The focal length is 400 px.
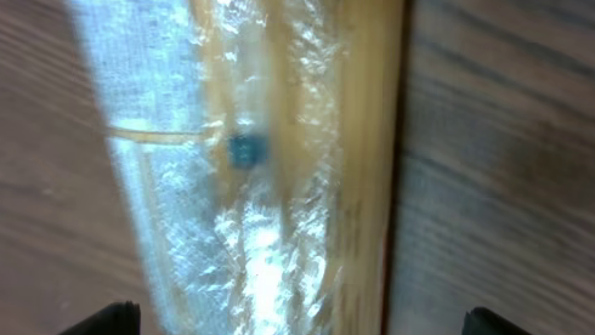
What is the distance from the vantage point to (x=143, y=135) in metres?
0.10

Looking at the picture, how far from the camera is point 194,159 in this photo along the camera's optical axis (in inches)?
3.98

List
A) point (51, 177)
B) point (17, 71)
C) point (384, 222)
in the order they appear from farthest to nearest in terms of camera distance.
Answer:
point (51, 177)
point (17, 71)
point (384, 222)

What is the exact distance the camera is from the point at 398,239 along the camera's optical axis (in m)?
0.13

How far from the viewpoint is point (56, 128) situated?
164 millimetres

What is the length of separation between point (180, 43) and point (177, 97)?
13mm

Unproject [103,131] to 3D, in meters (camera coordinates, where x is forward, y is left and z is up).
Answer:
(0.156, 0.076, 0.014)

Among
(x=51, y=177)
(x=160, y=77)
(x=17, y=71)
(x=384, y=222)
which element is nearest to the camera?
(x=160, y=77)

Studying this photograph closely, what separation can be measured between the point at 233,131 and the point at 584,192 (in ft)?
0.31

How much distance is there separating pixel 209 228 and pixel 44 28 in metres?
0.10

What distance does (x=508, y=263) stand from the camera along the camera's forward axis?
0.393ft

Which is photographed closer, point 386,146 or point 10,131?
point 386,146

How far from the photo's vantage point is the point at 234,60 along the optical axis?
0.09 meters

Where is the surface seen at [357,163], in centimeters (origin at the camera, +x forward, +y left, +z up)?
(9.8, -1.5, 0.1)

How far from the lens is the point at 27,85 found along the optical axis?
0.525 feet

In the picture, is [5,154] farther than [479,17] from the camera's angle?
Yes

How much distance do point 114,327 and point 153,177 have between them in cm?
4.0

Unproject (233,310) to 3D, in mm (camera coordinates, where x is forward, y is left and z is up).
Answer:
(115, 19, -42)

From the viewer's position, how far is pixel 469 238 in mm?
121

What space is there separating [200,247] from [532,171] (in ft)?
0.31

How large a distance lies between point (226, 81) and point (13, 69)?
0.12 m

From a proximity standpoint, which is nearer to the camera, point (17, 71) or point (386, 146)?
point (386, 146)

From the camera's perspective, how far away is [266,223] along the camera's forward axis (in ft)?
0.34
